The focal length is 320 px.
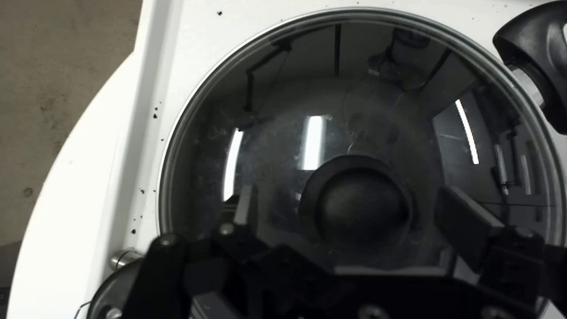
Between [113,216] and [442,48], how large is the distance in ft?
1.038

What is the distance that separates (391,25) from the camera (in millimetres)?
214

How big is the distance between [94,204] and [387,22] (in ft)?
1.071

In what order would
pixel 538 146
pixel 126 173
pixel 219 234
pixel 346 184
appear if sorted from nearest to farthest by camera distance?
1. pixel 219 234
2. pixel 346 184
3. pixel 538 146
4. pixel 126 173

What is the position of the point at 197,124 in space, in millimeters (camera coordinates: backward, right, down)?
(-241, -64, -27)

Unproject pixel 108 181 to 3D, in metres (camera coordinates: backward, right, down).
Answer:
(-0.320, -0.173, 0.021)

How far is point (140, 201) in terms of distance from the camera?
34.1 centimetres

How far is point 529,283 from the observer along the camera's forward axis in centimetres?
8.6

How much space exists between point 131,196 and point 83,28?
43.73 inches

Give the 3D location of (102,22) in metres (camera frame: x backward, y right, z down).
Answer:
(-1.150, -0.641, -0.490)

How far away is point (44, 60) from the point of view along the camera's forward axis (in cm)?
116.7

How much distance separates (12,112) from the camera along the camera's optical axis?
1.176 meters

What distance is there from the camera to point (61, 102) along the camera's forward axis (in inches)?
45.73

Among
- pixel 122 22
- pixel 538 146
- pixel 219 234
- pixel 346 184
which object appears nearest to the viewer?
pixel 219 234

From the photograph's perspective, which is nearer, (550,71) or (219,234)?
(219,234)

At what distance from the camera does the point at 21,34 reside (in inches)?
46.23

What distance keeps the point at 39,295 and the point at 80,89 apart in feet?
3.329

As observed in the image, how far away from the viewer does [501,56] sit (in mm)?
218

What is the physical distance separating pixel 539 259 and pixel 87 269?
38.0 centimetres

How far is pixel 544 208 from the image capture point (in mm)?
195

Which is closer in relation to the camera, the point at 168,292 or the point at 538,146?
the point at 168,292

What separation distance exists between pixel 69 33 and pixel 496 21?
4.354 ft

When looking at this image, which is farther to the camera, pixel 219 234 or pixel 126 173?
pixel 126 173
